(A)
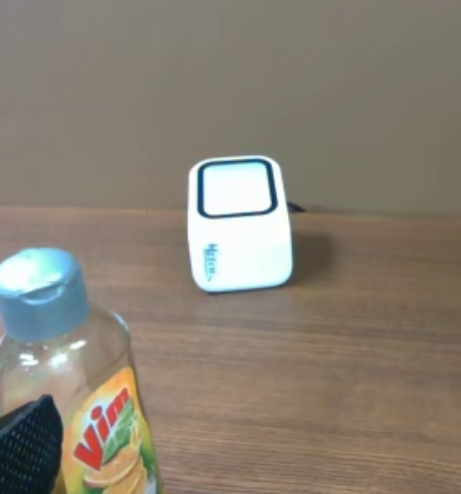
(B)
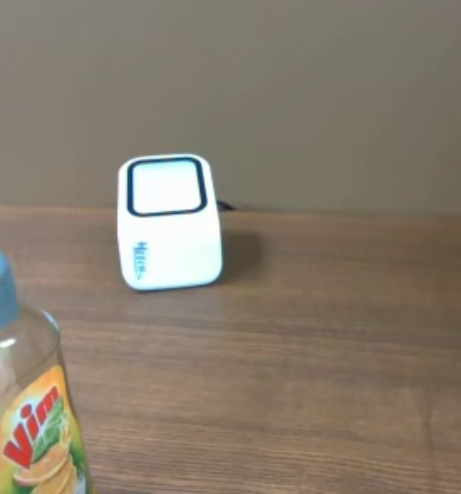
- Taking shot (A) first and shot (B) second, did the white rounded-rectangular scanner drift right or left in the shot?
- Left.
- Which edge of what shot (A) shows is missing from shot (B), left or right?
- Left.
